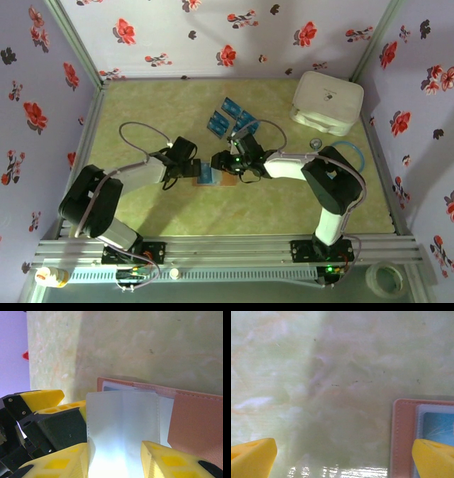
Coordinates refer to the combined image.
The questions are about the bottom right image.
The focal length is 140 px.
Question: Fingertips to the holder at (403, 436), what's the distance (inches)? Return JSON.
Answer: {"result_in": 2.0}

